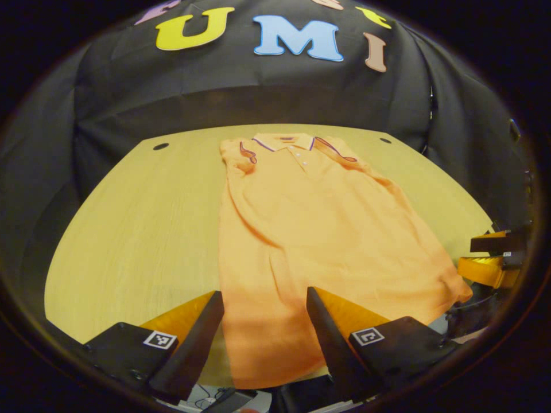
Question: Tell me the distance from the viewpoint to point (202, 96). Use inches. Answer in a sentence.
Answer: It's roughly 21.4 inches from the lens.

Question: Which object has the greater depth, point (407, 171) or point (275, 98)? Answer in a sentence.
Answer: Point (275, 98) is further.

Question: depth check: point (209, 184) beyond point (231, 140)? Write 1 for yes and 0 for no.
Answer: 0

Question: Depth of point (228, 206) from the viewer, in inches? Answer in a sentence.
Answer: The depth is 10.8 inches.

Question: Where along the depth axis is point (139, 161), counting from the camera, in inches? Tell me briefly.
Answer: Roughly 16.8 inches.

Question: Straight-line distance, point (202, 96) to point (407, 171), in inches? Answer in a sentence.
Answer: I'd say 29.9 inches.

